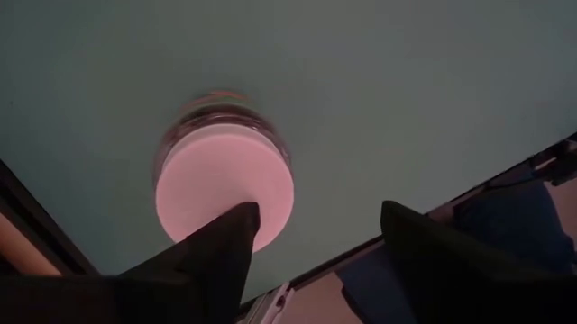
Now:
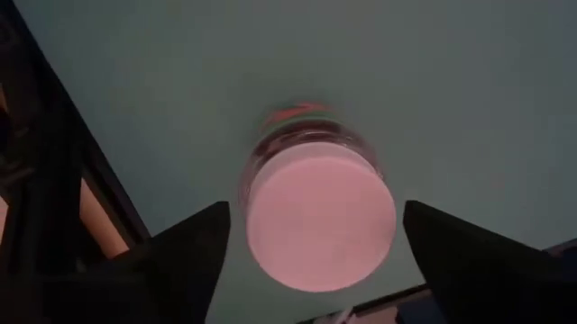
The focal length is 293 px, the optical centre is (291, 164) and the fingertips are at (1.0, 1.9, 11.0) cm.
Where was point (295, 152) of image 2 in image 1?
[202, 132]
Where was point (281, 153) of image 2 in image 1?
[190, 134]
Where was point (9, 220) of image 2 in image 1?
out of view
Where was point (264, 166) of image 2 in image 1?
[173, 147]
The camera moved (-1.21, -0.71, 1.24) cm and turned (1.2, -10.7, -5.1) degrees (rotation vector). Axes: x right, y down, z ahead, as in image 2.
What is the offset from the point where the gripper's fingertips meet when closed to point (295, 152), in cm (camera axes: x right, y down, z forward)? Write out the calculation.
Same point in image 1: (202, 132)
Lens distortion: small
Without the rotation = (202, 132) rotated by (-1.2, 10.7, 5.1) degrees = (262, 134)
Disparity in x = 262 - 295 = -33 px
Pixels from centre = 262 - 291 = -29 px
Depth = (focal length · move right - pixels from centre · move ahead) / disparity = (293 · (-1.21) - (-29) · 1.24) / (-33) = (-354.53 - (-35.96)) / (-33) = -318.57 / (-33) = 9.7 cm
Right of the camera = (x - centre x) · depth / focal length = (295 - 291) · 9.7 / 293 = 0.1 cm
Down from the camera = (y - centre y) · depth / focal length = (152 - 164) · 9.7 / 293 = -0.4 cm
From the fingertips = (right, down, depth) - fingertips = (0.1, -0.4, 9.7) - (1.0, 1.9, 11.0) = (-0.9, -2.3, -1.3) cm
Is that point where the fingertips would close? no
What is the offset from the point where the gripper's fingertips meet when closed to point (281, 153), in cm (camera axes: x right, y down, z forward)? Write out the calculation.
Same point in image 1: (190, 134)
Lens distortion: small
Without the rotation = (190, 134) rotated by (-1.2, 10.7, 5.1) degrees = (251, 135)
Disparity in x = 251 - 281 = -30 px
Pixels from centre = 251 - 291 = -40 px
Depth = (focal length · move right - pixels from centre · move ahead) / disparity = (293 · (-1.21) - (-40) · 1.24) / (-30) = (-354.53 - (-49.6)) / (-30) = -304.93 / (-30) = 10.2 cm
Right of the camera = (x - centre x) · depth / focal length = (281 - 291) · 10.2 / 293 = -0.3 cm
Down from the camera = (y - centre y) · depth / focal length = (153 - 164) · 10.2 / 293 = -0.4 cm
From the fingertips = (right, down, depth) - fingertips = (-0.3, -0.4, 10.2) - (1.0, 1.9, 11.0) = (-1.3, -2.3, -0.8) cm
Is that point where the fingertips would close? no
